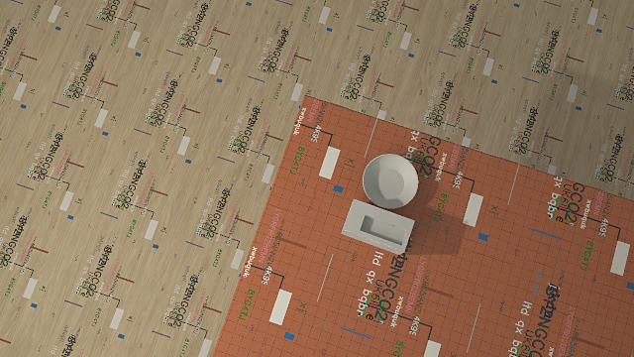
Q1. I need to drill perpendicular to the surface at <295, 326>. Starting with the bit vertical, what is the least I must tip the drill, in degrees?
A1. 0°.

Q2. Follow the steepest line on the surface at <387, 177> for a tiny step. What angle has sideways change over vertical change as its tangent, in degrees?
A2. 90°.

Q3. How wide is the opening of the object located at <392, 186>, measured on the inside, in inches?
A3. 4in.

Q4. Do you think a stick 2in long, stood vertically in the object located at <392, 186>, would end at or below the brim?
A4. No.

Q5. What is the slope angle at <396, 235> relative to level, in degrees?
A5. 0°.

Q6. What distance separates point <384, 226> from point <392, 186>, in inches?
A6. 4in.

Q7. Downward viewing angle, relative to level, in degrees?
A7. 79°.

